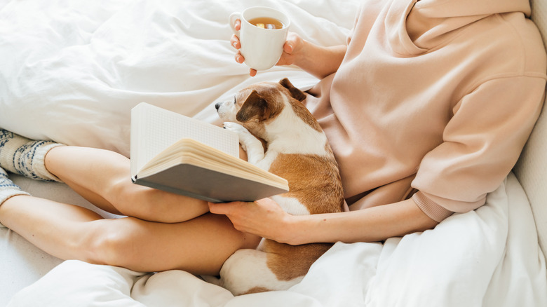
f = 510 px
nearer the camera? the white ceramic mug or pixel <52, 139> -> white ceramic mug
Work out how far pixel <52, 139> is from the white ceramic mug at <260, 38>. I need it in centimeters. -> 39.3
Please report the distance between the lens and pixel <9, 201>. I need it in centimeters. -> 80.5
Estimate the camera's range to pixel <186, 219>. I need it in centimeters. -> 76.0
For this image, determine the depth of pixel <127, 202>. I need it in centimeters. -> 74.3
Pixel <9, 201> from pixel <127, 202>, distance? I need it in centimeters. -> 21.3
